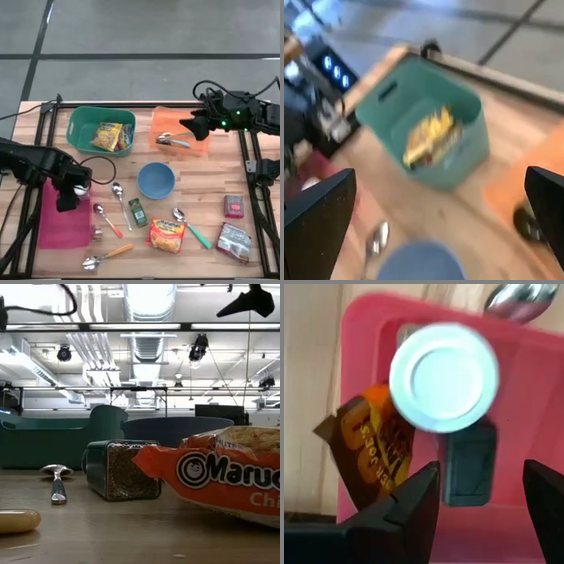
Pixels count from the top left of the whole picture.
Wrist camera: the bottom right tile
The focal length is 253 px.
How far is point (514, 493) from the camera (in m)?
0.27
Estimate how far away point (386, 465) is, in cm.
13.0
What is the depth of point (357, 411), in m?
0.11
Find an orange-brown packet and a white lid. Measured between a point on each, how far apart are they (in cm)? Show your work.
Orange-brown packet: pixel (368, 452), depth: about 11.7 cm
White lid: pixel (444, 377), depth: about 10.2 cm
Gap in the image plane: about 4.8 cm
Depth gap = 11.7 - 10.2 = 1.5 cm
Total distance = sqrt(gap in the image plane^2 + depth gap^2) = sqrt(4.8^2 + 1.5^2) = 5.0 cm
